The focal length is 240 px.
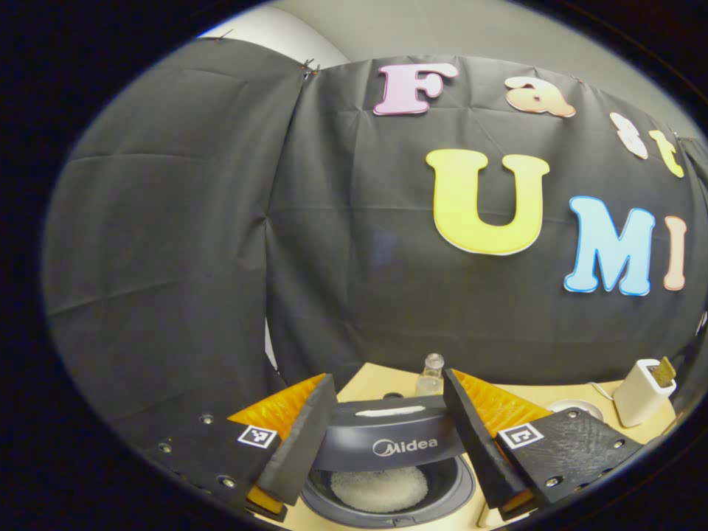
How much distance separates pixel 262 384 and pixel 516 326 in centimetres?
94.2

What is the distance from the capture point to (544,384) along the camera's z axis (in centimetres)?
49.2

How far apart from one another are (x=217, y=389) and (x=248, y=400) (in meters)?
0.152

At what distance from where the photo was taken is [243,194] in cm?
71.0

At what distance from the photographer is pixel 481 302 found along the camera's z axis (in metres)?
0.581

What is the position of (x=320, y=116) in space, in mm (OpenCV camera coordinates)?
(-159, -653, 745)

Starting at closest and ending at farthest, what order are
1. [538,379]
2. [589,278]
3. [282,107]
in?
1. [589,278]
2. [538,379]
3. [282,107]

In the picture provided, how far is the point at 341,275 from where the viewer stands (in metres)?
0.744

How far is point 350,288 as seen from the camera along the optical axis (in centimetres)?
73.9

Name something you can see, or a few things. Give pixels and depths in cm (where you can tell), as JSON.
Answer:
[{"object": "bottle", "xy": [433, 369], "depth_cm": 44.6}, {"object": "rice cooker", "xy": [391, 498]}]

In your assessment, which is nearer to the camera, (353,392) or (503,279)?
(503,279)

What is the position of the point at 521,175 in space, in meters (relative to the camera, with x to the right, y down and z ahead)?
(0.443, -0.289, 0.479)

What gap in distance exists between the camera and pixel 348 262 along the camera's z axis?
0.734 m

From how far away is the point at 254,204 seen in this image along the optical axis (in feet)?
2.476

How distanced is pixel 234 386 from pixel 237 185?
31.45 inches

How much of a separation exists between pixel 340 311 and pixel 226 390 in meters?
0.560

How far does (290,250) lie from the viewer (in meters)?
0.797

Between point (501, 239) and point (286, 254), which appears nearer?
point (501, 239)
